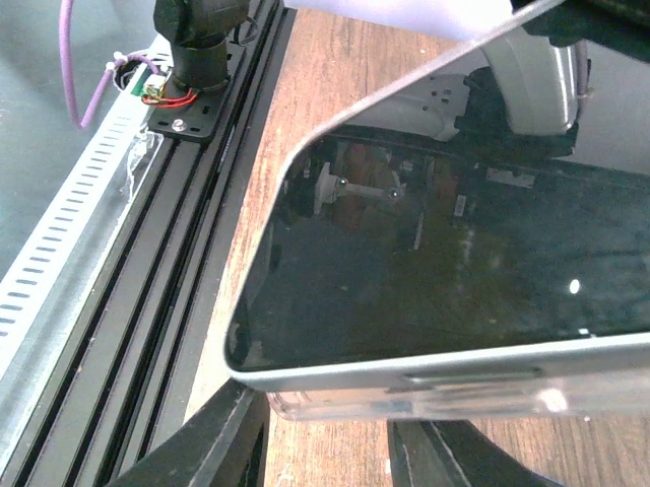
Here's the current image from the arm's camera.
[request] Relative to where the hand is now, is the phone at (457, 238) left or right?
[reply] Right
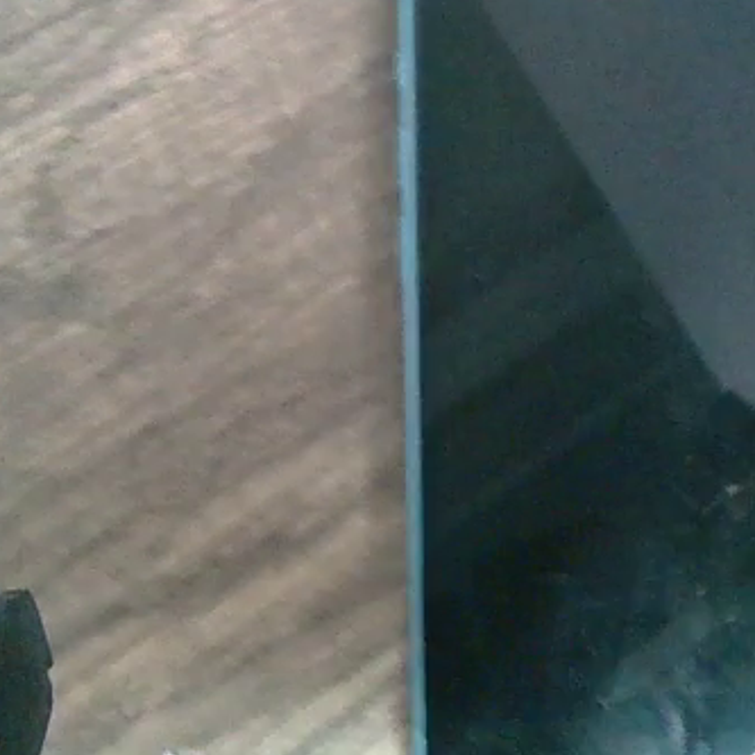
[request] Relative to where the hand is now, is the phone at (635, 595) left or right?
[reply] Right
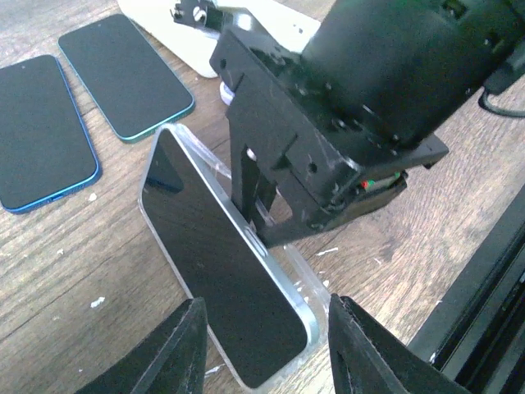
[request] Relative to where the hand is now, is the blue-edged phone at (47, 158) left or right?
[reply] Left
